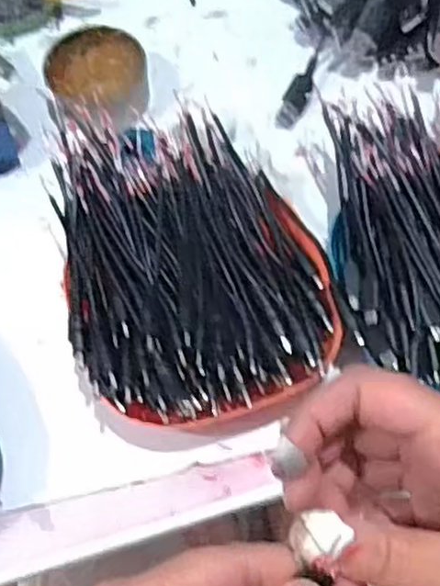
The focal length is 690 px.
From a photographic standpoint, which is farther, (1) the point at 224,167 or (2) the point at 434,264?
(1) the point at 224,167

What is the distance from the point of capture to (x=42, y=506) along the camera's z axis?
351 mm

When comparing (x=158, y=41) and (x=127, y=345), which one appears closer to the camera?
(x=127, y=345)

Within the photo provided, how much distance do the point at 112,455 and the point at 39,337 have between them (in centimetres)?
8.3

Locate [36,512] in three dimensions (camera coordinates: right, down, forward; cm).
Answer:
(-9.7, 11.6, 34.9)

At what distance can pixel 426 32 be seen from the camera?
0.46 m

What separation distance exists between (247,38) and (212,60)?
3.0 cm

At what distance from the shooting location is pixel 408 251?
372mm

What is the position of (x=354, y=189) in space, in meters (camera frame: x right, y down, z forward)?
(0.072, -0.054, 0.392)

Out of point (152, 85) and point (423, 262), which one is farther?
point (152, 85)

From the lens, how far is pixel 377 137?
393 mm

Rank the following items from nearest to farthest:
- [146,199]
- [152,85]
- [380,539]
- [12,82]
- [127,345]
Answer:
[380,539]
[127,345]
[146,199]
[12,82]
[152,85]

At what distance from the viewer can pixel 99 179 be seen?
0.38 meters

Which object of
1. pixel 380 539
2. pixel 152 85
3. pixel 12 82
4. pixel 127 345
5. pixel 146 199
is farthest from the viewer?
pixel 152 85

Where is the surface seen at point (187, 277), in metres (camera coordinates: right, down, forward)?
(-0.016, -0.007, 0.353)

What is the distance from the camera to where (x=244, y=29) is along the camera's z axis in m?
0.51

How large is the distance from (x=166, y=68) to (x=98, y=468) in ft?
0.89

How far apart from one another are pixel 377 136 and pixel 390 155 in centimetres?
1.3

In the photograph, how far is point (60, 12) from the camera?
20.17 inches

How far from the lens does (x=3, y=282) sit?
0.42 metres

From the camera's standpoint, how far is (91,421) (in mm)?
372

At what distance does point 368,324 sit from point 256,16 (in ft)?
0.85

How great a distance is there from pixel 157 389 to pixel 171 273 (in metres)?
0.06
